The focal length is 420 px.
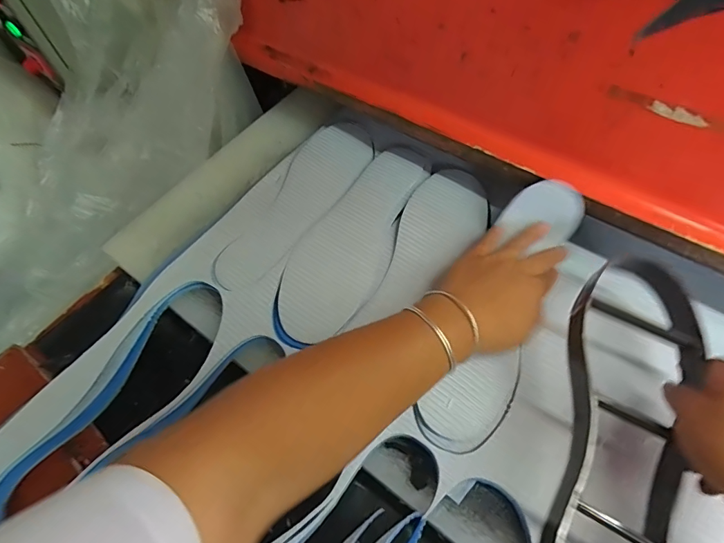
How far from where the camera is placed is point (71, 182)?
62.0cm

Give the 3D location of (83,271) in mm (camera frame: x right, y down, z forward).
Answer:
(-369, 0, 549)

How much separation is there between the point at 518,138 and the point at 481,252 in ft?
0.401

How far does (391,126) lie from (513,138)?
0.529 feet

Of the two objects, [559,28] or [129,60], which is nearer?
[559,28]

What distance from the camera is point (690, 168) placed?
1.142ft

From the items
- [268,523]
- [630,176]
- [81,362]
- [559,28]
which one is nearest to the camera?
[268,523]

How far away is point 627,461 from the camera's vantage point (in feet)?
1.150

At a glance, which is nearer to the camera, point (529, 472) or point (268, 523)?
point (268, 523)

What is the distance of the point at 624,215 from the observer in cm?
39.4

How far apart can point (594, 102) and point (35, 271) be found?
70.5 cm

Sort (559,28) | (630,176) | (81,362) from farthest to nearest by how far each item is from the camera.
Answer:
(81,362)
(630,176)
(559,28)

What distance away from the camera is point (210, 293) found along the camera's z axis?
462mm

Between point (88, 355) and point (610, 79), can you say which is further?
point (88, 355)

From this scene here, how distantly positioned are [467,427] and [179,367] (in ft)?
1.029

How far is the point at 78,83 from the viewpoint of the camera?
0.565m

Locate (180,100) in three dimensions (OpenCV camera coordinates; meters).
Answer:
(-0.223, -0.210, 0.509)

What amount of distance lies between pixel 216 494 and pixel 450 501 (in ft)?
0.704

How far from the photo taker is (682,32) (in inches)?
11.54

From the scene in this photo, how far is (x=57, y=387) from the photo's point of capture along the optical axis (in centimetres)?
40.6

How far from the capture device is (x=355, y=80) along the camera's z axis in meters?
0.504

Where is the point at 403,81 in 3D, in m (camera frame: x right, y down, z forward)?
(0.046, -0.211, 0.464)

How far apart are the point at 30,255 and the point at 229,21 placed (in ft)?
1.391
